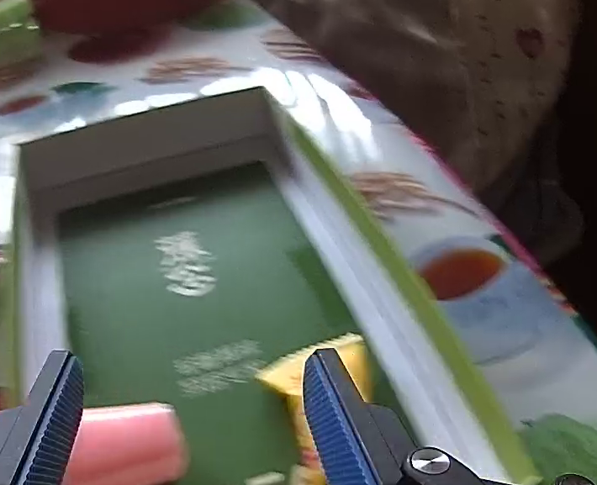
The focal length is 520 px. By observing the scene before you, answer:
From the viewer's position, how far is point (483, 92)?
595 mm

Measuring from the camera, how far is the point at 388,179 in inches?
11.04

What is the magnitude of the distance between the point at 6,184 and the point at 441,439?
277 millimetres

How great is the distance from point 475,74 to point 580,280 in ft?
1.416

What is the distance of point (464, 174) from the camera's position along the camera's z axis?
61.7cm

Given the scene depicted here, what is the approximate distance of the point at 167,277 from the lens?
229mm

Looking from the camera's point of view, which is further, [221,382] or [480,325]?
[480,325]

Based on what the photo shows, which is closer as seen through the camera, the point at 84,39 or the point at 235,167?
the point at 235,167

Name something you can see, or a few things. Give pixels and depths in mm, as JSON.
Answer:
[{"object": "green box", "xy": [367, 244], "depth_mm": 219}]

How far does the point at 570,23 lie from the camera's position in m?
0.568

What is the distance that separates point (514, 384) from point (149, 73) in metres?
0.338

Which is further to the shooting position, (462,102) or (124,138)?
(462,102)

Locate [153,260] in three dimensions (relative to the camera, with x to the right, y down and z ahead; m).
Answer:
(-0.068, 0.008, 0.236)

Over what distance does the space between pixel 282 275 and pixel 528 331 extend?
0.373 feet

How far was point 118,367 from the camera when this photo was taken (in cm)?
19.4

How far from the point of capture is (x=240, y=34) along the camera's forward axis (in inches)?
17.00

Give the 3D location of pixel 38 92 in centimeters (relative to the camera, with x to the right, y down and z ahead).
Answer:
(-20.6, -12.3, 36.7)

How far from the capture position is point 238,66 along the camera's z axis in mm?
383
